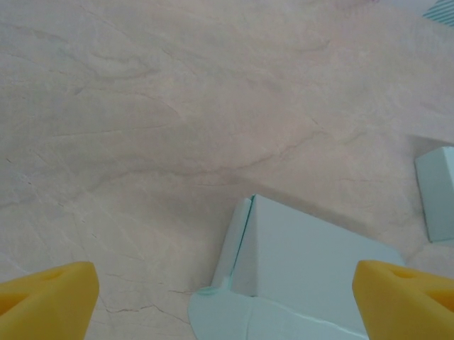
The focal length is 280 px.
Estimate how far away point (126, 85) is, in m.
0.288
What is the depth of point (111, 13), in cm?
31.4
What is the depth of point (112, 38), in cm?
30.3
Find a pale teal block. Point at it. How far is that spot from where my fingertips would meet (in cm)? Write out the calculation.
Where the fingertips would meet: at (225, 276), depth ≈ 9.3 cm
Pale teal block: at (434, 166), depth ≈ 31.6 cm
Ahead = object depth - fingertip depth = 31.6 - 9.3 = 22.3 cm
Right of the fingertips ≈ 24.1 cm
Down from the fingertips ≈ -4.1 cm
Total distance = √(ahead² + right² + down²) = √(22.3² + 24.1² + (-4.1)²) = 33.1 cm
